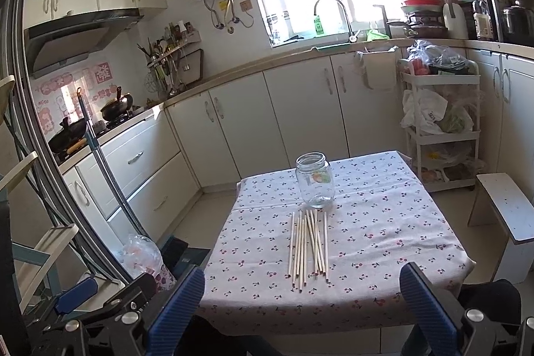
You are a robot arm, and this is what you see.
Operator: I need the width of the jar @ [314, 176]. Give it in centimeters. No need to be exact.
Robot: around 8 cm
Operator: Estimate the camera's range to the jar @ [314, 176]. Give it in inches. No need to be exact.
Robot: around 21 in
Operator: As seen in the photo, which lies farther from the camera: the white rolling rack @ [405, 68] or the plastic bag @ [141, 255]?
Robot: the white rolling rack
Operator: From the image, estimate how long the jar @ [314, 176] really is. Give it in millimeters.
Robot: around 132 mm
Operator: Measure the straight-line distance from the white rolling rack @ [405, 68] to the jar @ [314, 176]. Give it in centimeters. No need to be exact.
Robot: around 78 cm
